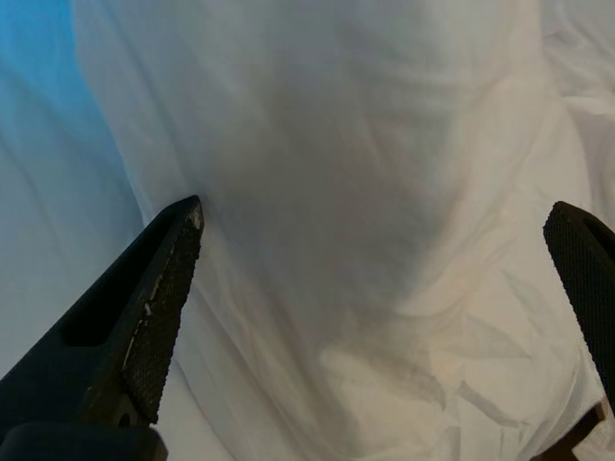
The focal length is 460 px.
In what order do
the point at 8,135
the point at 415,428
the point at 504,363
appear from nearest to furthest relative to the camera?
the point at 8,135 → the point at 415,428 → the point at 504,363

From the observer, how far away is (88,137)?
179 millimetres

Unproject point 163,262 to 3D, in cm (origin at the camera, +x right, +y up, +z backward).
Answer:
(-3.1, -0.7, -10.1)

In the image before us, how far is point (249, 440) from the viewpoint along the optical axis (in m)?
0.185

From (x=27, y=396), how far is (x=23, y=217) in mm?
105

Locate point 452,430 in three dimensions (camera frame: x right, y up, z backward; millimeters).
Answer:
(82, -112, -253)

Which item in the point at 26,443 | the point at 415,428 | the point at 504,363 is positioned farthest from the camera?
the point at 504,363

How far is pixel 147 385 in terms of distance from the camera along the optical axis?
0.295 ft

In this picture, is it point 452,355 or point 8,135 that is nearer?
point 8,135

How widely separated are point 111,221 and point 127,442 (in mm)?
130

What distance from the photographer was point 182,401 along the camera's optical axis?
179 millimetres

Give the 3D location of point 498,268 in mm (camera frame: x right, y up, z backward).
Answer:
(105, -21, -250)

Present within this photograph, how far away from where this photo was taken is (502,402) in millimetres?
293

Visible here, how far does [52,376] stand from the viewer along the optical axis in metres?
0.073

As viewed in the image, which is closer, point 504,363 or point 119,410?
point 119,410

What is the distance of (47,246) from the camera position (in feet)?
0.524

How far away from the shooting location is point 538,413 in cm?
35.0

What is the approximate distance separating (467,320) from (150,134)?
17.6 cm

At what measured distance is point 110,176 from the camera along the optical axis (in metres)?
0.182

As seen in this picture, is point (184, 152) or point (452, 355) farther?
point (452, 355)

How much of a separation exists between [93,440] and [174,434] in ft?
0.415

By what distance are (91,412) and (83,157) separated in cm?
13.0

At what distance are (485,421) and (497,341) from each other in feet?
0.193
